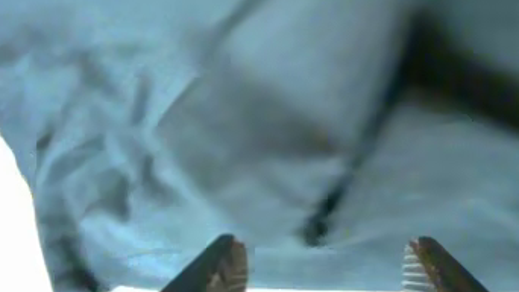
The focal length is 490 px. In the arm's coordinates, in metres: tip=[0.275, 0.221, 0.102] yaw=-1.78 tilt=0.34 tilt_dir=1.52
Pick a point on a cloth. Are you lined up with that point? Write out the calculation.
Cloth: at (449, 38)
Where the gripper would land: (418, 55)
Gap right in the picture ≈ 0.010 m
Gap up in the picture ≈ 0.007 m
Picture right, in the arm's axes = (cos(yaw), sin(yaw)) = (cos(-1.78), sin(-1.78)) = (-0.208, -0.978)
Picture up, in the arm's axes = (-sin(yaw), cos(yaw)) = (0.978, -0.208)
Move = gap right × picture right + gap up × picture up = 0.010 × (-0.208, -0.978) + 0.007 × (0.978, -0.208) = (0.005, -0.011) m
New position = tip + move = (0.275, 0.221) + (0.005, -0.011) = (0.280, 0.210) m
Distance to move = √(0.005² + (-0.011)²) = 0.012 m
Lined up (within 0.02 m)? 0.012 < 0.02, so yes
